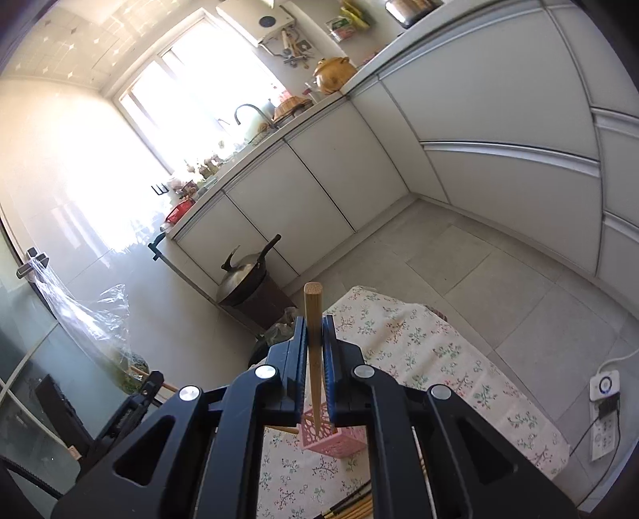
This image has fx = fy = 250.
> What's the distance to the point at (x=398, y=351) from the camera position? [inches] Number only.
18.1
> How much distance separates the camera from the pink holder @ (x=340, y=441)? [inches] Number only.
12.1
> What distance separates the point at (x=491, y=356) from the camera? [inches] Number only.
20.3
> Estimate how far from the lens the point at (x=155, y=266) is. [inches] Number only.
37.7
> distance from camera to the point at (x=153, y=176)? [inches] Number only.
54.5
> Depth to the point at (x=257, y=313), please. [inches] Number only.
45.9
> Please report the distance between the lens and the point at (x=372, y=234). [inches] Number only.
55.5
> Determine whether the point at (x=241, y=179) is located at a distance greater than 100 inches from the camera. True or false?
false
